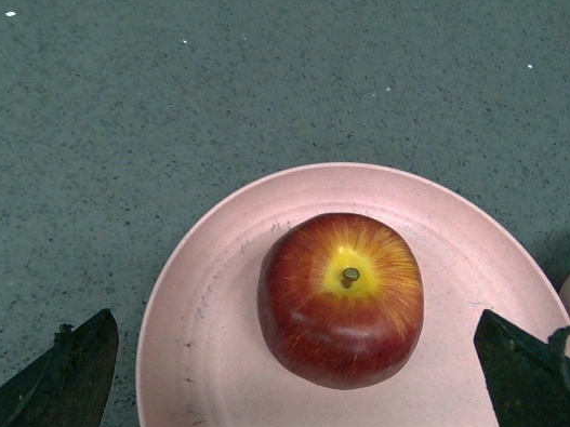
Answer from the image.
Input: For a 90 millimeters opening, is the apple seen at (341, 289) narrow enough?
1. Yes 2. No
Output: 1.
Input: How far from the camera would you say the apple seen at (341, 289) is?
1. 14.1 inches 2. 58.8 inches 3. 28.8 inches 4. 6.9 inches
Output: 4.
